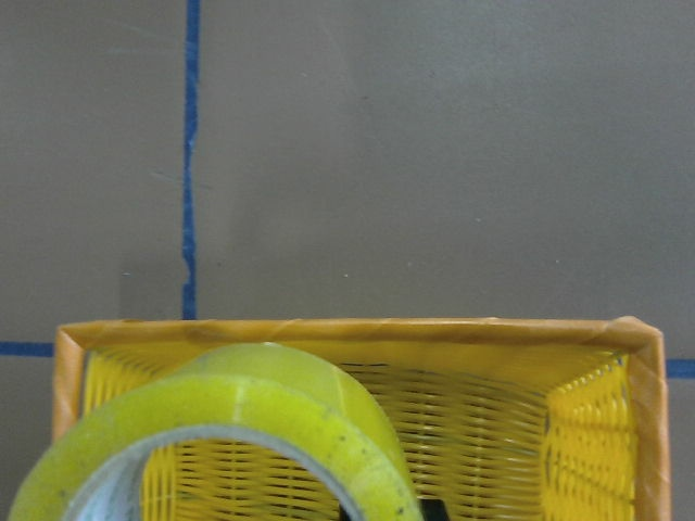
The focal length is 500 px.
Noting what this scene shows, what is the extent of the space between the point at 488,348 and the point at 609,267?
0.095 meters

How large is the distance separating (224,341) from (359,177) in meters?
0.127

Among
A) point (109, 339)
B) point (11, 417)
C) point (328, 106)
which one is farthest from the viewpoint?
point (11, 417)

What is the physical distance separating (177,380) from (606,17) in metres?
0.294

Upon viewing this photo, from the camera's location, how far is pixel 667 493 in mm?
199

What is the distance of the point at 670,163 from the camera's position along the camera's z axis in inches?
10.46

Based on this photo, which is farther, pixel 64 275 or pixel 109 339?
pixel 64 275

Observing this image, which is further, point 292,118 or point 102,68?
point 102,68

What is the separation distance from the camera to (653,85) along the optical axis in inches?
10.61

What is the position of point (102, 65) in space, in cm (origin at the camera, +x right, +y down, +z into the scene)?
(-17.3, -13.6, 35.2)

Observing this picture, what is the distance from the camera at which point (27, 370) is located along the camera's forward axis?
1.160 feet

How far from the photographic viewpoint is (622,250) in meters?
0.269

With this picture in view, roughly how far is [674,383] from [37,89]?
0.450 meters

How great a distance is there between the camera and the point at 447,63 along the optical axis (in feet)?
0.970

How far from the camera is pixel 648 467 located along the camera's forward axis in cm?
20.3

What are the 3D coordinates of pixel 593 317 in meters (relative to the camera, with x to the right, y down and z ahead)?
(0.131, 0.032, 0.270)

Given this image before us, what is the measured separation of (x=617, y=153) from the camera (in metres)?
0.272

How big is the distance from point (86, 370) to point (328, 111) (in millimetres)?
203

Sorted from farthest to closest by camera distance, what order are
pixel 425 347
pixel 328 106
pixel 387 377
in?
pixel 328 106 → pixel 387 377 → pixel 425 347

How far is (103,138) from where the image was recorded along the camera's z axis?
13.73 inches

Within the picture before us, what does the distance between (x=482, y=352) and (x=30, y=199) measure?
329 millimetres

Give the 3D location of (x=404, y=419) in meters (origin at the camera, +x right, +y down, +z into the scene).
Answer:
(0.031, 0.090, 0.280)
